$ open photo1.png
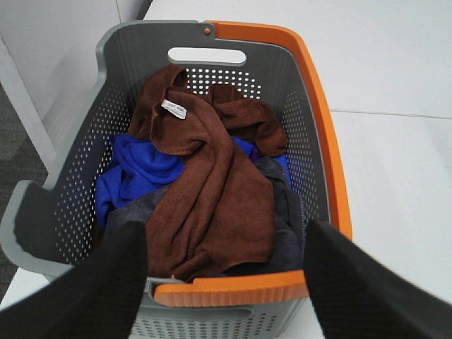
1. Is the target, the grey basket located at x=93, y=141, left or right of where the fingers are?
left
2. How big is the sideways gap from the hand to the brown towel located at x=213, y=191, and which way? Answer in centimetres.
left 1.0 centimeters
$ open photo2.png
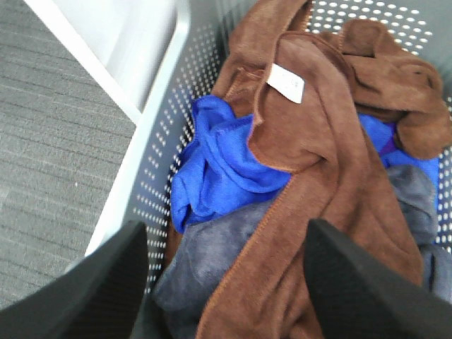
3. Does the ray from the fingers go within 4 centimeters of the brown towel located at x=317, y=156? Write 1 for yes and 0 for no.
0
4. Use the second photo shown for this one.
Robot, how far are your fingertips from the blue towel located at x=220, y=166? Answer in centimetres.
20.3 centimeters
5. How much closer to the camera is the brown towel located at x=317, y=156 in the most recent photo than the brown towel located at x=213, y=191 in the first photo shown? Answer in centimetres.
10.9 centimeters
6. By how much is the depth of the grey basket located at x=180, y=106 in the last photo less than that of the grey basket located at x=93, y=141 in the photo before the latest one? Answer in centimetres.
10.3 centimeters
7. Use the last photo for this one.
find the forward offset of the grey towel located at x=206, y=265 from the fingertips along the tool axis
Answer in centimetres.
13.6 centimeters
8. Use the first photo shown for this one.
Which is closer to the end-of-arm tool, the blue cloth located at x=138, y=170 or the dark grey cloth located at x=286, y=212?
the dark grey cloth
